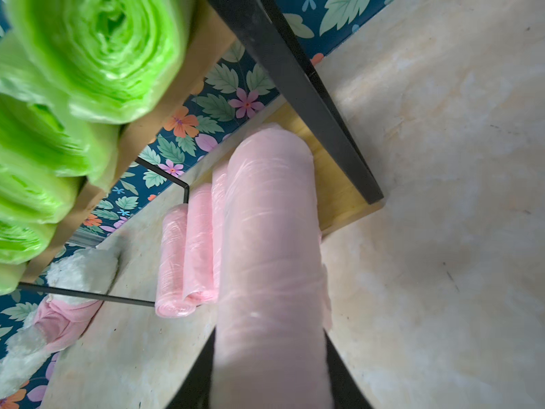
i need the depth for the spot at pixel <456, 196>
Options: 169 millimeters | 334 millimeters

169 millimeters

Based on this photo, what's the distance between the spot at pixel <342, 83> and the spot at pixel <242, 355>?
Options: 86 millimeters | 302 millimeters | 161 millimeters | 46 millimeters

302 millimeters

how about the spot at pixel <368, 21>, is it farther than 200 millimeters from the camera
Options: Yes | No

Yes

